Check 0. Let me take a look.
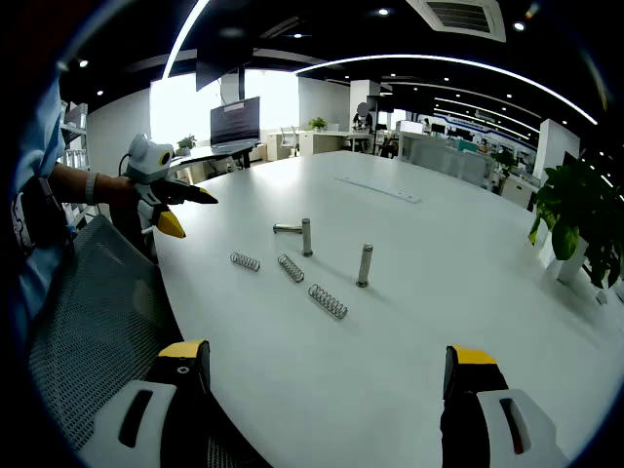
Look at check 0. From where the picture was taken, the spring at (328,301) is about 0.23 m away.
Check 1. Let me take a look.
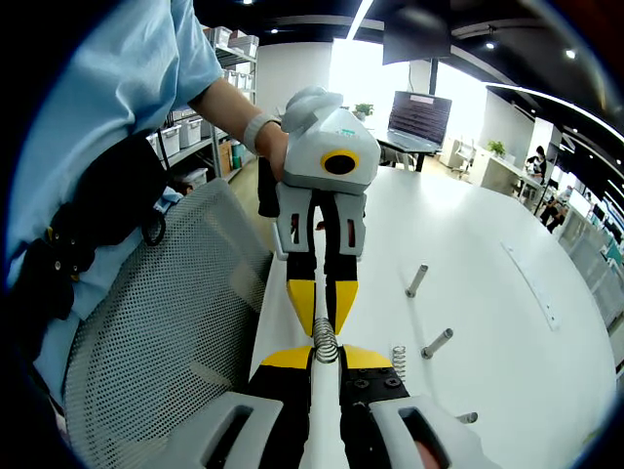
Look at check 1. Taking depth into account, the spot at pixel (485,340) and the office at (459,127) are 4.39 m apart.
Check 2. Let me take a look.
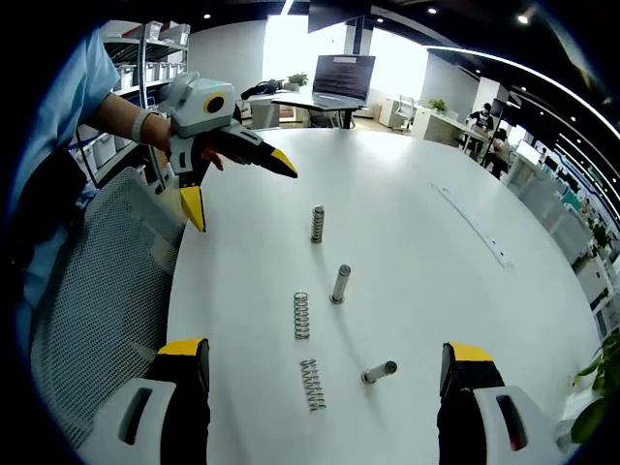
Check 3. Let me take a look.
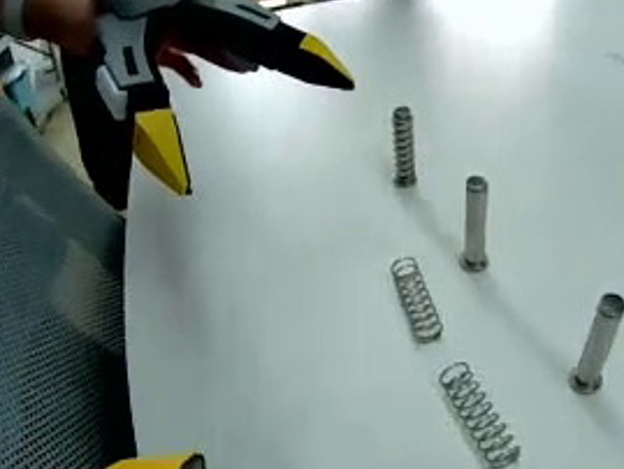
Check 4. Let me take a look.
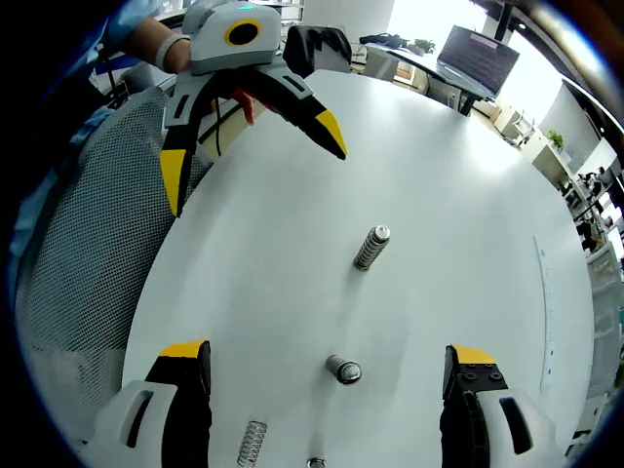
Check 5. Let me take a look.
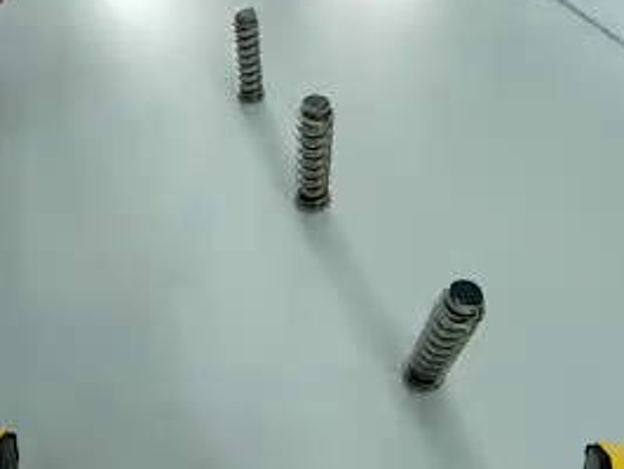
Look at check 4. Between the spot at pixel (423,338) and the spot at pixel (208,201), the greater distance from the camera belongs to the spot at pixel (208,201).
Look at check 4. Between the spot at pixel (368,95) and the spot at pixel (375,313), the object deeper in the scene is the spot at pixel (368,95).
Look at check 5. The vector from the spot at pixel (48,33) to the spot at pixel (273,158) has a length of 0.27 m.
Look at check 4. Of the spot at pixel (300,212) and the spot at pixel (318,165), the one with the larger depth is the spot at pixel (318,165).
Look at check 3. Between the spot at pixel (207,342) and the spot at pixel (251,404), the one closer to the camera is the spot at pixel (251,404).
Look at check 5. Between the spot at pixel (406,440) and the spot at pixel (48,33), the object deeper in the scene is the spot at pixel (48,33).
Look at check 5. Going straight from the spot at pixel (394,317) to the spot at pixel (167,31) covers 0.29 m.
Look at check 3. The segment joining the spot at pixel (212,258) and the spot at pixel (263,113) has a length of 0.21 m.
